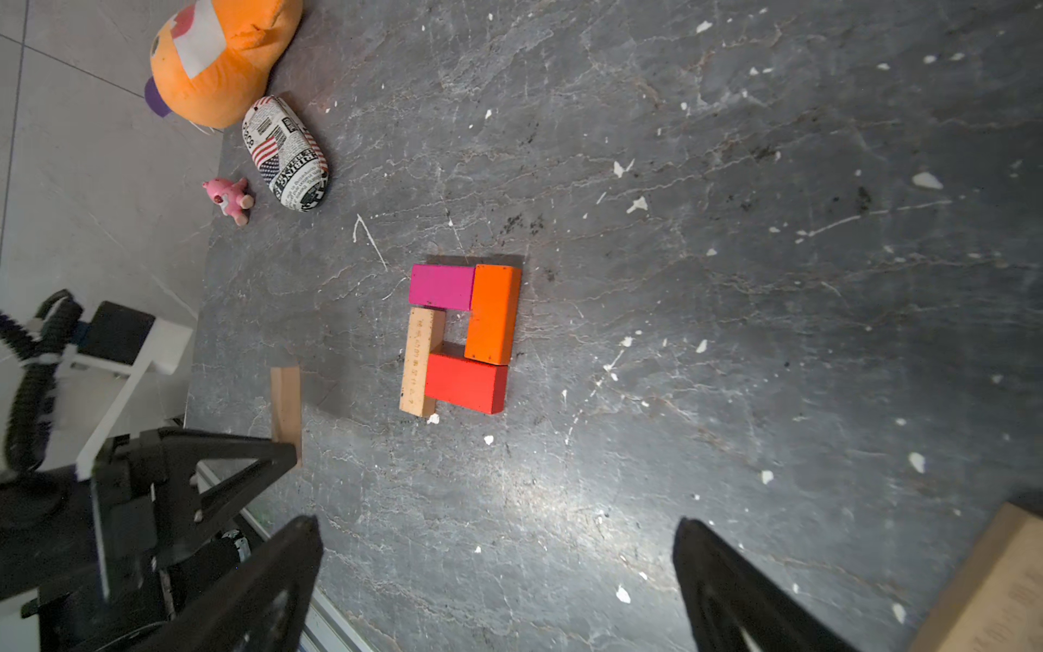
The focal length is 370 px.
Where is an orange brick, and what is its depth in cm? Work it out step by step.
Pixel: (497, 281)
Endpoints: (471, 311), (515, 317)
Apparent size = sqrt((515 - 471)**2 + (317 - 311)**2) = 44 px
Physical size ~ 3.0 cm
Depth = focal length * physical size / apparent size = 370 * 3.0 / 44 = 25.2 cm
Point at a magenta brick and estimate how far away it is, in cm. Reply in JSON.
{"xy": [440, 283], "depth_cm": 26.5}
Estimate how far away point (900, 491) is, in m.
0.147
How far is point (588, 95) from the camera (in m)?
0.226
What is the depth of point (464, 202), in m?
0.276
